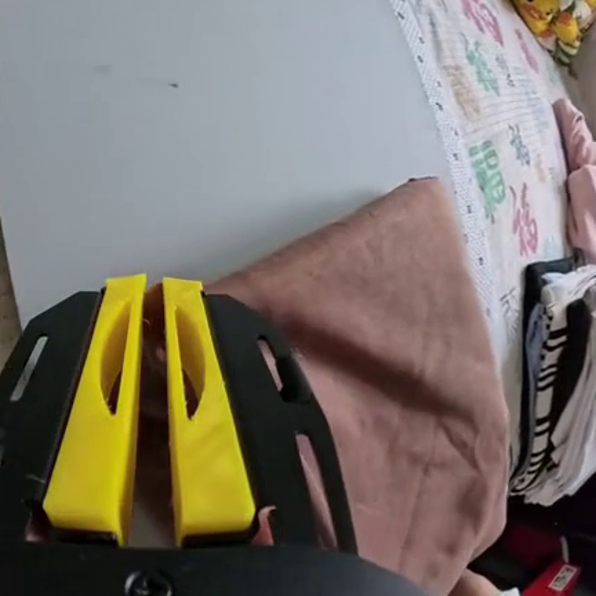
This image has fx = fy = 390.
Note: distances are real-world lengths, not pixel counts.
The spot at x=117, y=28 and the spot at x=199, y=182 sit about 13.1cm from each other.
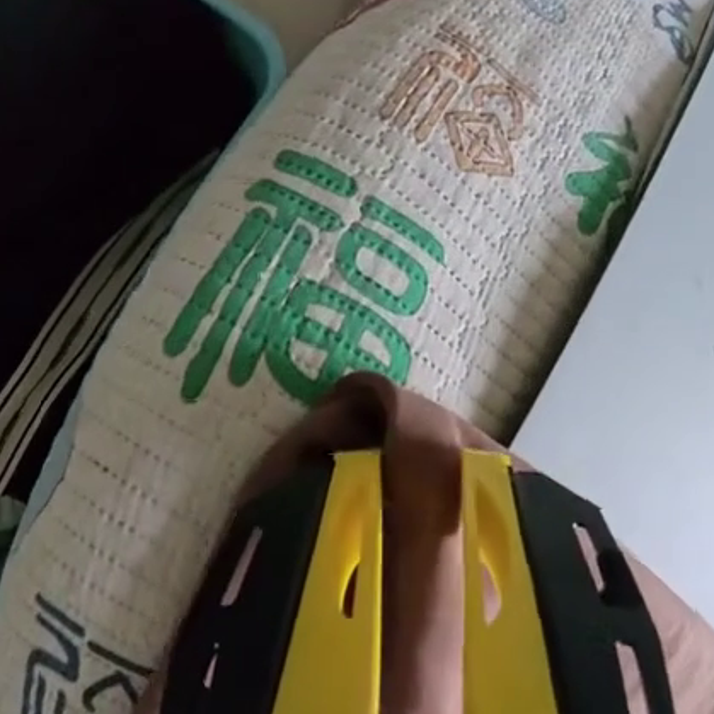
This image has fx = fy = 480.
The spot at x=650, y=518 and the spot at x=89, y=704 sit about 32.8cm from each other.
